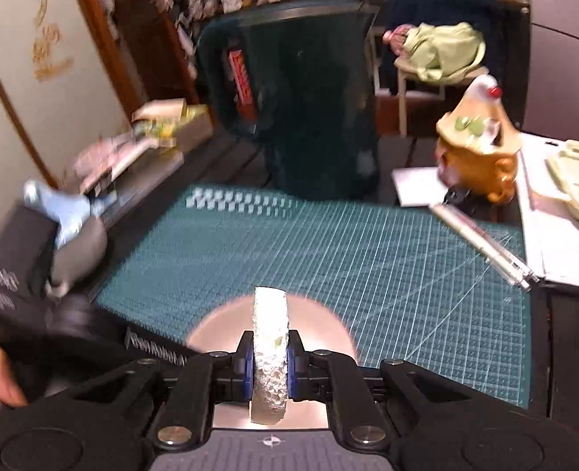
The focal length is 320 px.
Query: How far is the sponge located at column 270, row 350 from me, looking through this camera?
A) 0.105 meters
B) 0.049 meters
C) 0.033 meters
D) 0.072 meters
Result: A
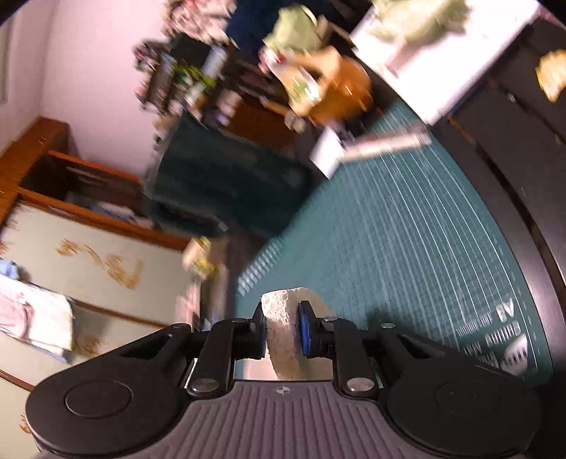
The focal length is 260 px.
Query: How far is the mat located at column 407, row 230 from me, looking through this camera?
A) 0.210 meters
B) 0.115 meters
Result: A
